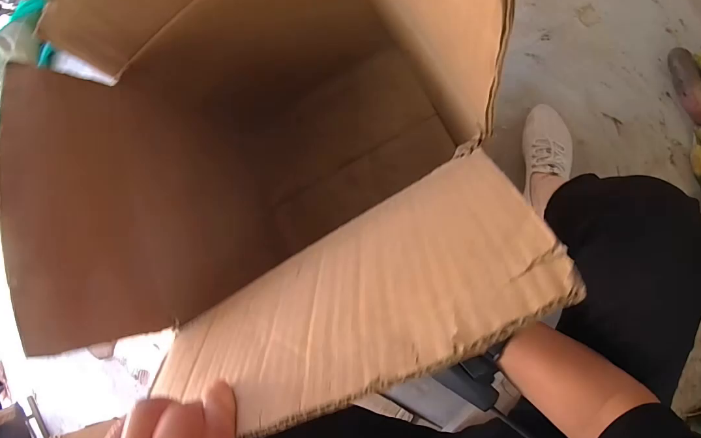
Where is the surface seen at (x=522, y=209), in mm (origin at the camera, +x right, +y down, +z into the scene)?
(79, -6, 174)

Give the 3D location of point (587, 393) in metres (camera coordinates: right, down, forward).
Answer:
(0.181, 0.130, 0.248)

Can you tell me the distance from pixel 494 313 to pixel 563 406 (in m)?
0.21

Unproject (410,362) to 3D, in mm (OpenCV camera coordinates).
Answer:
(22, 54, 144)

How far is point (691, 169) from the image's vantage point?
57.3 centimetres

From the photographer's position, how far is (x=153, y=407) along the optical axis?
15.4 centimetres

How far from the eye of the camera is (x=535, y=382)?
0.955ft

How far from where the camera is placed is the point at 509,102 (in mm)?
697

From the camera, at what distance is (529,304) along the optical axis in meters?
0.13

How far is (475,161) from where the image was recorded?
9.66 inches

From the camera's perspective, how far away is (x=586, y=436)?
0.25 metres

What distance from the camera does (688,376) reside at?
1.814 ft

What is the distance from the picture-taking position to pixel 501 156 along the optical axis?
70.0 centimetres
